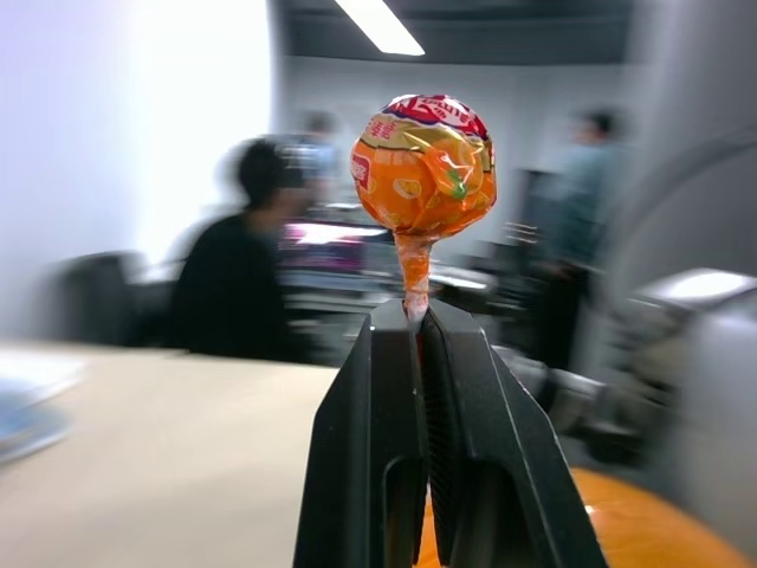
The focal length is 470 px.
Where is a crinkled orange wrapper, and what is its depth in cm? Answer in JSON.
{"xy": [422, 163], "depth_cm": 9.1}
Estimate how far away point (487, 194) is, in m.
0.097
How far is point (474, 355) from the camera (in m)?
0.072
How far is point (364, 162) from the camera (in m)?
0.098
